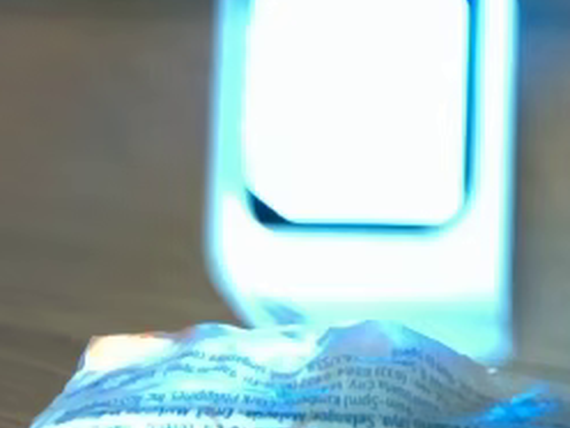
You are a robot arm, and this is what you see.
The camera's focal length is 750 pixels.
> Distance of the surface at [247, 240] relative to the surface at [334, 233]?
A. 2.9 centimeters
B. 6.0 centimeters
A
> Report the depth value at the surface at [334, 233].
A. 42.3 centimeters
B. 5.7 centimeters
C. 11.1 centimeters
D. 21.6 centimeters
D
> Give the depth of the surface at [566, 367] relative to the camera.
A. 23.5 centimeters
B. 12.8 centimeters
A
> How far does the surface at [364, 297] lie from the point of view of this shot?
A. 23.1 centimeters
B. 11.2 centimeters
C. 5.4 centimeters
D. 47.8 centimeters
A
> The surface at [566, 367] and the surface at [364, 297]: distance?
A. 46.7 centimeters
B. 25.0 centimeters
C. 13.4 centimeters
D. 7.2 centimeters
D
